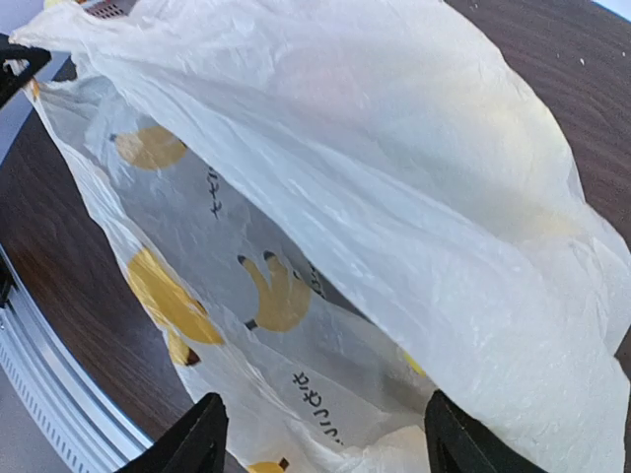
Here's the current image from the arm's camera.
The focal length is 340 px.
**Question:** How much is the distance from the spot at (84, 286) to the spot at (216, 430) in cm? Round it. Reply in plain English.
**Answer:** They're about 30 cm apart.

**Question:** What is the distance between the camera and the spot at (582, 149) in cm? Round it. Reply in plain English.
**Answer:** The spot at (582, 149) sits about 23 cm away.

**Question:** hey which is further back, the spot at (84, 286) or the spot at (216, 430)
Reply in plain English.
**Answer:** The spot at (84, 286) is farther.

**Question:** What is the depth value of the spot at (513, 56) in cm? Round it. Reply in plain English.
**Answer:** Roughly 27 cm from the viewpoint.

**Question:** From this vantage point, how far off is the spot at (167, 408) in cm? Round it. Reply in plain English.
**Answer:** The depth is 24 cm.

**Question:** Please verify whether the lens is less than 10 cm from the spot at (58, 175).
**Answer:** no

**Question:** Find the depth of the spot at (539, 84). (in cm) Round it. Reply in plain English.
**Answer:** 26 cm or so.

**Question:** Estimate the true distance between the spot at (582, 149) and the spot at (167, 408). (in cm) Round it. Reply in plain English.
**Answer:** They're about 43 cm apart.

